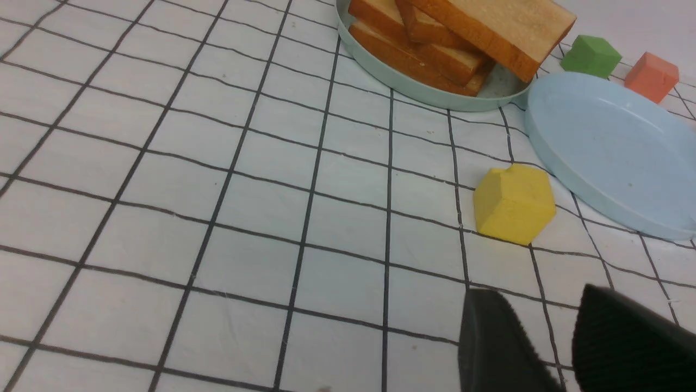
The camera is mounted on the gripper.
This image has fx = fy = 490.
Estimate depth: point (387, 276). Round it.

26 cm

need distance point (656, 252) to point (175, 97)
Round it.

34 cm

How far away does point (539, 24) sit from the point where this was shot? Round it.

37 cm

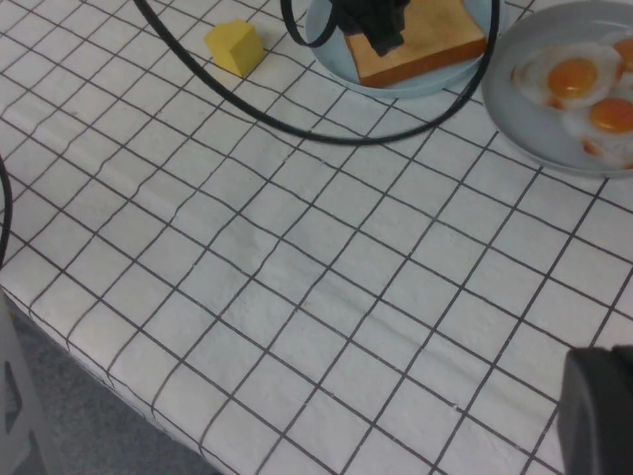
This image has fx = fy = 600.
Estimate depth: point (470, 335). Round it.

42 cm

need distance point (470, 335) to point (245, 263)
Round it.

19 cm

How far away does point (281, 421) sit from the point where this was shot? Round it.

42 cm

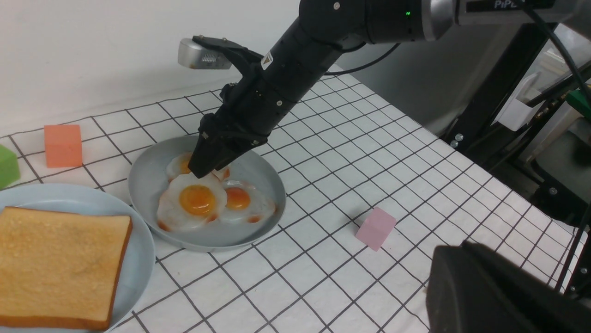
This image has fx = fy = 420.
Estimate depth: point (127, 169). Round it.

52 cm

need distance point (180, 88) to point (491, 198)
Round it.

56 cm

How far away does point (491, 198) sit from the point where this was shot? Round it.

73 cm

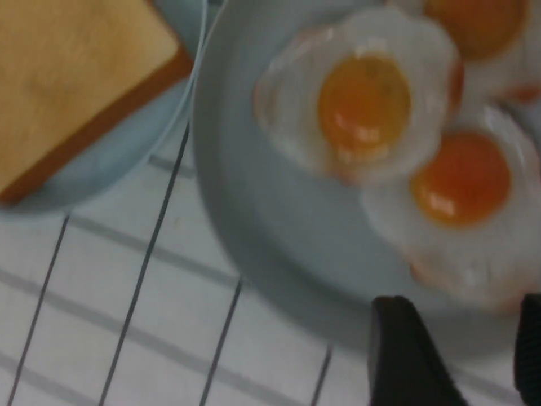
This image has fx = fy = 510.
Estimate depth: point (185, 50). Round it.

24 cm

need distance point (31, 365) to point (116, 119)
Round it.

14 cm

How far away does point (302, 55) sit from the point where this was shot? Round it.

24 cm

